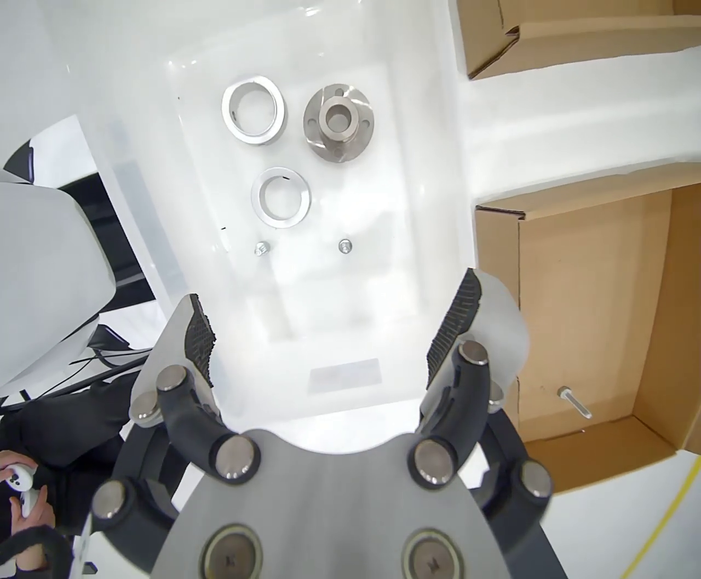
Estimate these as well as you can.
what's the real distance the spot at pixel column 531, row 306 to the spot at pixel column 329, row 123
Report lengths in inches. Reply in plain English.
distance from the spot at pixel column 531, row 306 to the spot at pixel column 329, row 123 is roughly 10 in
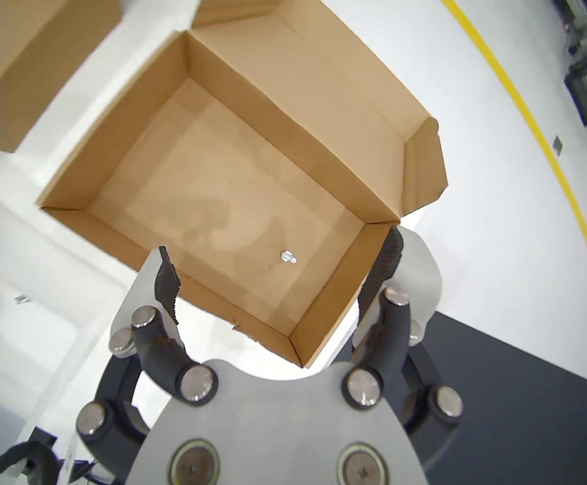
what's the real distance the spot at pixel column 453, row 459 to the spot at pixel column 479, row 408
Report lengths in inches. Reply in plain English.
distance from the spot at pixel column 453, row 459 to the spot at pixel column 479, row 408 is roughly 6 in
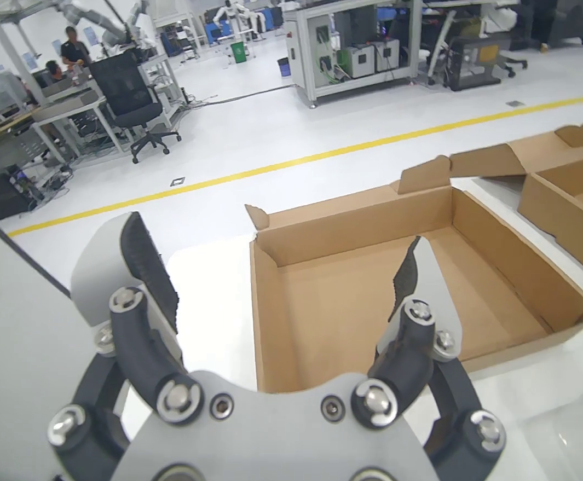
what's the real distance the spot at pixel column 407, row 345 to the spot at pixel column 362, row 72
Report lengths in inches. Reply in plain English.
distance from the spot at pixel column 407, row 345 to the spot at pixel column 362, row 72 is roughly 133 in
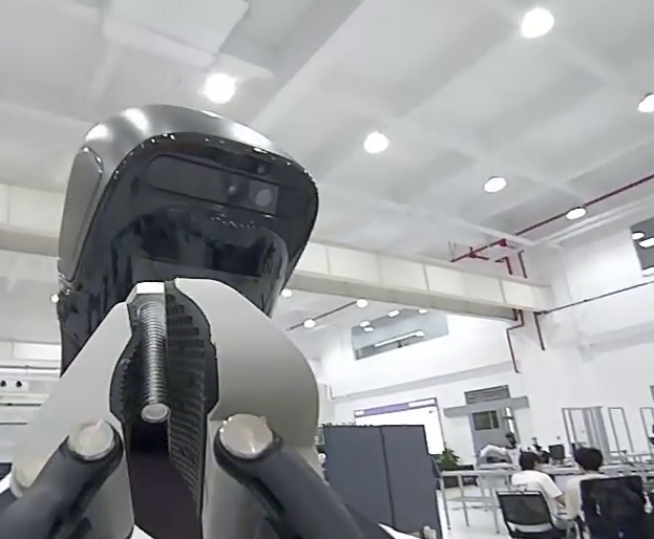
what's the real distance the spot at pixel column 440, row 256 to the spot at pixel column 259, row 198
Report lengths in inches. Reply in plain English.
distance from the spot at pixel column 440, row 256 to the spot at pixel column 259, row 198 is roughly 306 in
